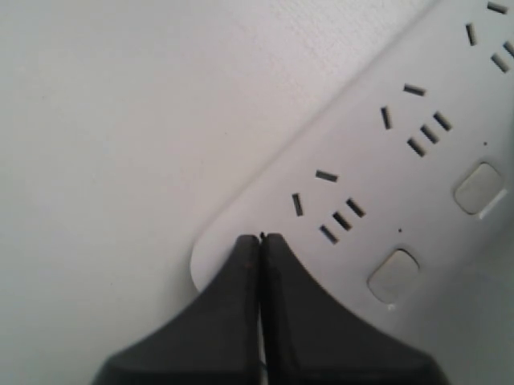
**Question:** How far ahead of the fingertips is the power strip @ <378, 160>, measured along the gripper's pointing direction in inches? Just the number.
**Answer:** 0.9

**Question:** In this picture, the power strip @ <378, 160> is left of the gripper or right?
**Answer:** right

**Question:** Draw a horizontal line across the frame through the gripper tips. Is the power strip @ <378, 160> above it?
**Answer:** yes

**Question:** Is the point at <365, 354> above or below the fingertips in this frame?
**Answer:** below

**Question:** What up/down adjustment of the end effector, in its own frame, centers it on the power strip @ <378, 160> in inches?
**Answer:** 1.2 up

